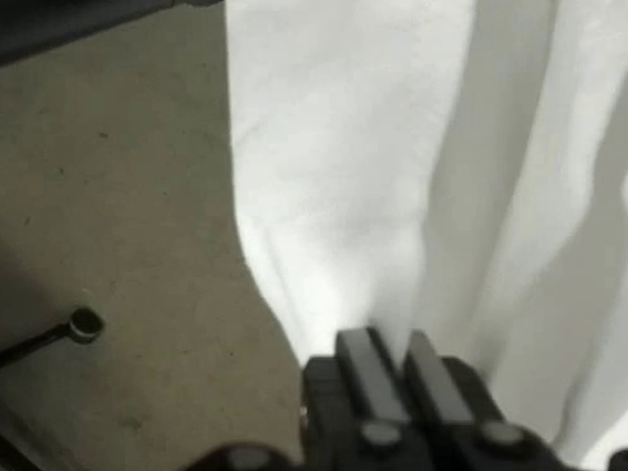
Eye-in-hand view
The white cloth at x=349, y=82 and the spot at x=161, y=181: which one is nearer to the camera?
The white cloth at x=349, y=82.
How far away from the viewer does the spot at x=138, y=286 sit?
1.62 meters.
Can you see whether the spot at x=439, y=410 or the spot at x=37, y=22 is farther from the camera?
The spot at x=37, y=22.
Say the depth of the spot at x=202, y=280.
1.56 meters.
